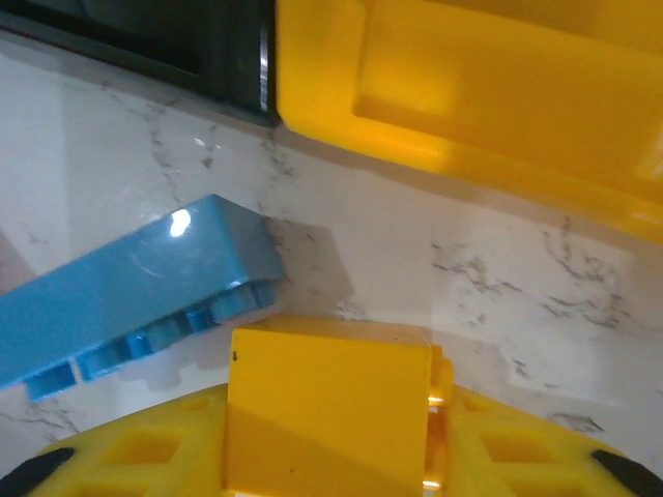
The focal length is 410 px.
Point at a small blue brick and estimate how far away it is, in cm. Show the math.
Location: (203, 266)
Edge pixels: (106, 246), (152, 353)
Size in the image = sqrt((152 - 106)**2 + (353 - 246)**2) = 116 px
Physical size ~ 2.5 cm
Depth = focal length * physical size / size in the image = 410 * 2.5 / 116 = 8.8 cm
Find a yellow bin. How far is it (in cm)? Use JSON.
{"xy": [528, 98], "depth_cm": 6.5}
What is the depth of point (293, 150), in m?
0.113
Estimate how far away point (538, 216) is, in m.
0.103
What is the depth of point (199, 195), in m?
0.116
